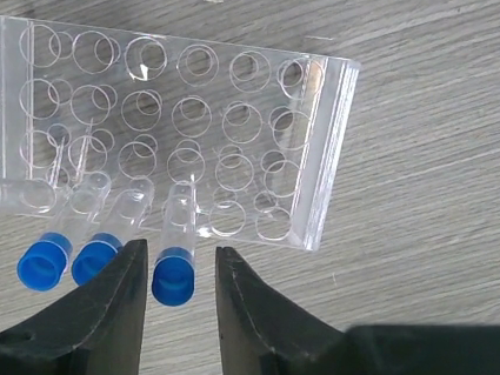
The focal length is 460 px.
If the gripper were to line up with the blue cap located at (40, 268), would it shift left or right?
Confirmed: left.

